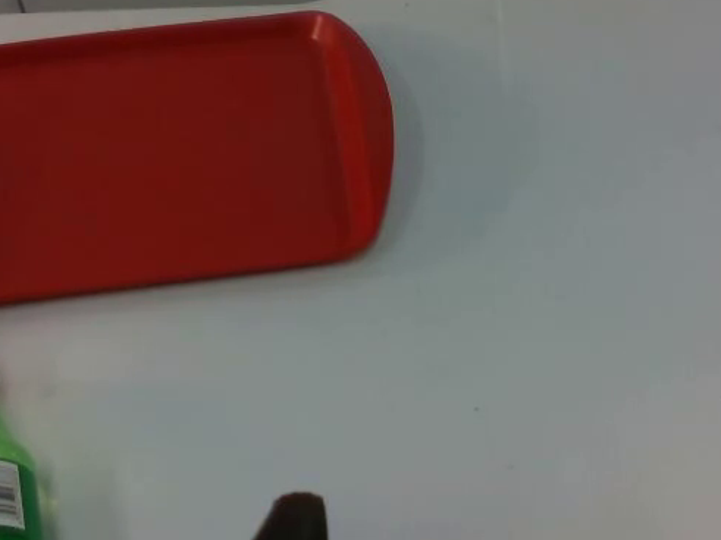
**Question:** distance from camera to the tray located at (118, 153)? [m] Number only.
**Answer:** 0.608

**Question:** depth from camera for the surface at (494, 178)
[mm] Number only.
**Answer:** 574

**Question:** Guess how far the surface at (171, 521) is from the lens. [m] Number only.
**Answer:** 0.423

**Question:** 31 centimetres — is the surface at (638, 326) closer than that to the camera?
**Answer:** No

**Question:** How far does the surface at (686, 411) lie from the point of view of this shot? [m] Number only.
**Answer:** 0.448

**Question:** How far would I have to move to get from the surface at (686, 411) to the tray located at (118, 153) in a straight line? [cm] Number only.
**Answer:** 39.2

